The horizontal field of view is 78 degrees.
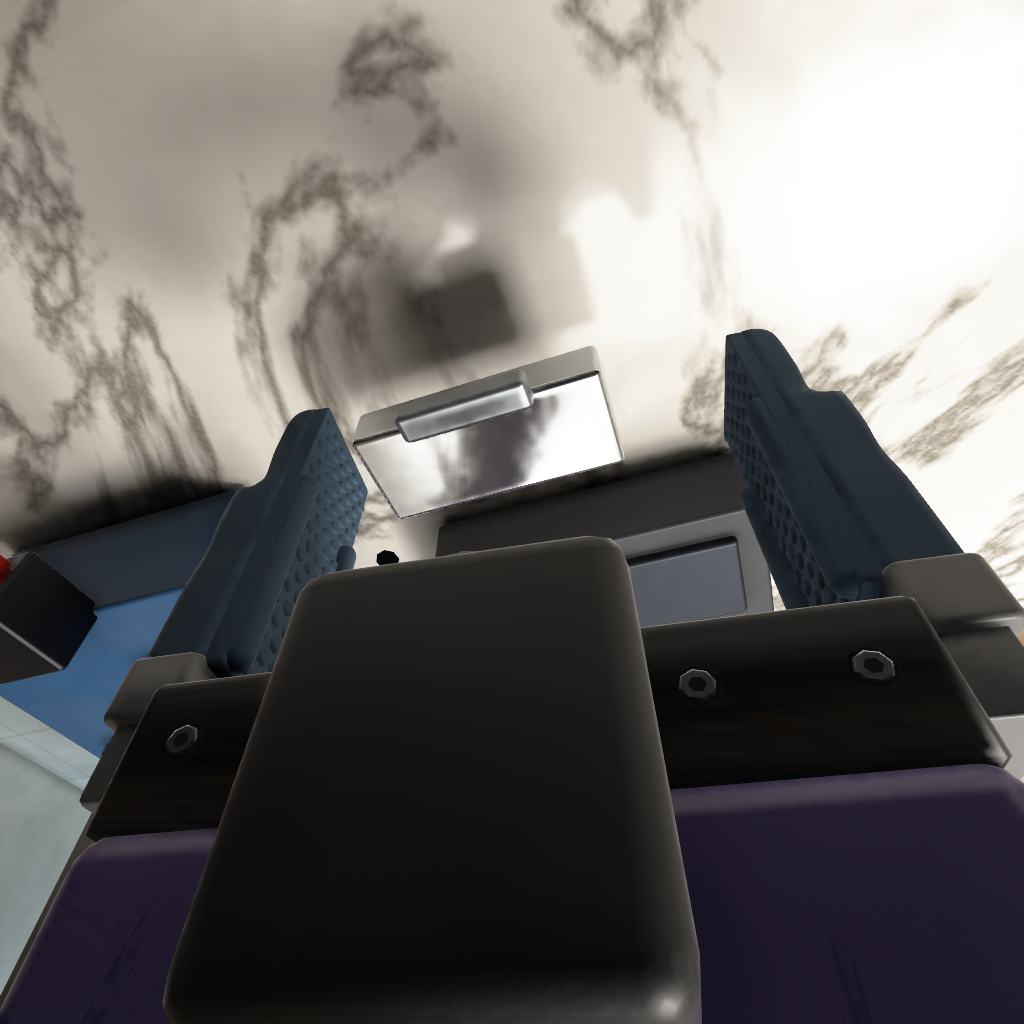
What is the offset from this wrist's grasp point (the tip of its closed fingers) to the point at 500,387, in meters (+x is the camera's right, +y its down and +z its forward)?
(-0.007, -0.011, 0.015)

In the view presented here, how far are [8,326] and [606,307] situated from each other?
222 millimetres

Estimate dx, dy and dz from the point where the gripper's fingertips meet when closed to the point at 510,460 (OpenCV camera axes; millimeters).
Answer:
(-5, 7, 41)

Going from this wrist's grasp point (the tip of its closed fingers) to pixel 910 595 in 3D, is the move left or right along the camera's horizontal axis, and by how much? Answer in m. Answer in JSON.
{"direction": "right", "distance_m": 0.046}

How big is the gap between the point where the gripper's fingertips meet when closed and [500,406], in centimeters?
2.1

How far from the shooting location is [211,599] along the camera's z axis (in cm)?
10.8

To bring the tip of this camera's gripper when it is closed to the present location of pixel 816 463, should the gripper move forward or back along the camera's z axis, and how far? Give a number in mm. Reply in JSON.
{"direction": "back", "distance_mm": 53}

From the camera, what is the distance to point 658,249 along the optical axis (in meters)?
0.212

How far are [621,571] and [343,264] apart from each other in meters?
0.199

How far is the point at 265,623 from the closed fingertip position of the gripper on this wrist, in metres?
0.080

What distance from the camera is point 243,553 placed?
0.116m

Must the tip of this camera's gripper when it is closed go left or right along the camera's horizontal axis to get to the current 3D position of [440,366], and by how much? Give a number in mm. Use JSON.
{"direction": "left", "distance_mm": 32}

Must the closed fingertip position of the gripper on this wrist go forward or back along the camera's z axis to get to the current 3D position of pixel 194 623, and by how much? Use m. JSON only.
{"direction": "back", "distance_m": 0.052}

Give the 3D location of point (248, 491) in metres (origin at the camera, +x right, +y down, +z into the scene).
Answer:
(-0.055, -0.004, 0.131)

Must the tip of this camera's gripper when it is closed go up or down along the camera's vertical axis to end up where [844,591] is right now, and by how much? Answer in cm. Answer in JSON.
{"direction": "down", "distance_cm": 3.4}

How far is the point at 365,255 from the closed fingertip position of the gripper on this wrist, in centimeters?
10.3

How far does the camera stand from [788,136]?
0.190 m

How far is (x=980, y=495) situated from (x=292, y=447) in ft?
0.975

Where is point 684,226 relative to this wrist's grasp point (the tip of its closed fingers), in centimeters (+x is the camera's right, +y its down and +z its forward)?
(5.3, -7.2, 5.1)

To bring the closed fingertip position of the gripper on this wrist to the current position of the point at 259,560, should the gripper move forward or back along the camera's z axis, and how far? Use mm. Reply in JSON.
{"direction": "back", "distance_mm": 42}
